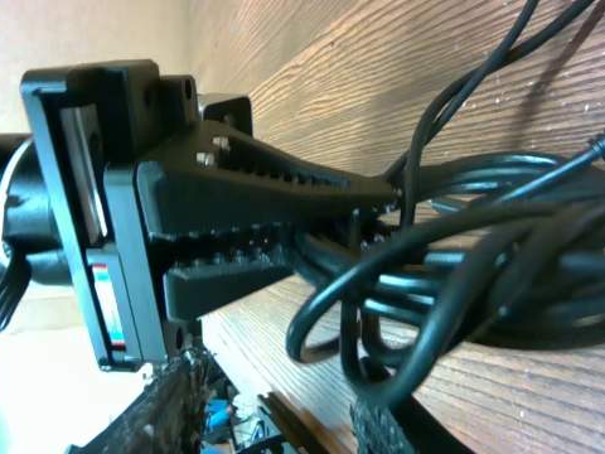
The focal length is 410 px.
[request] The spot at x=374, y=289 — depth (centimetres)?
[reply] 10.0 cm.
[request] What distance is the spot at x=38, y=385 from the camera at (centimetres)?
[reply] 335.2 cm.
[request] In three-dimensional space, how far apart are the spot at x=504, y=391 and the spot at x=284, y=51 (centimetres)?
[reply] 35.1 cm.
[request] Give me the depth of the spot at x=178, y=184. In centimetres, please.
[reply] 10.9 cm.
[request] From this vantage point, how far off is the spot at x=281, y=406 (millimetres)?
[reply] 458 mm.
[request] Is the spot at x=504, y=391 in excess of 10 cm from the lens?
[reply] Yes.
